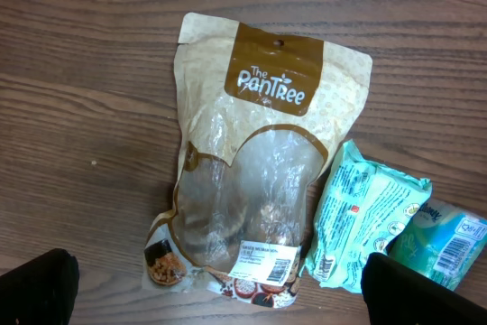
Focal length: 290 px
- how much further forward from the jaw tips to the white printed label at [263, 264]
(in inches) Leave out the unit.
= 3.9
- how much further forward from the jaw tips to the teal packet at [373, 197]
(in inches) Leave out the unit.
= 4.8
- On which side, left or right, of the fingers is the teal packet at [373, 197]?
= right
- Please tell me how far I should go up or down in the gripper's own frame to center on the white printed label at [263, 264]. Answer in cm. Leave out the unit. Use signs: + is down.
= 10.0
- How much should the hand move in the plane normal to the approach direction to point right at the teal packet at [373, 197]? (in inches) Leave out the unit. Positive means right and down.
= 4.8, 2.0
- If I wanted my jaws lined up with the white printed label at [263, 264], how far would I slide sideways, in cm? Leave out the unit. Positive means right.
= 3.8
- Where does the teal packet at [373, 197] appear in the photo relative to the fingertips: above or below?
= above
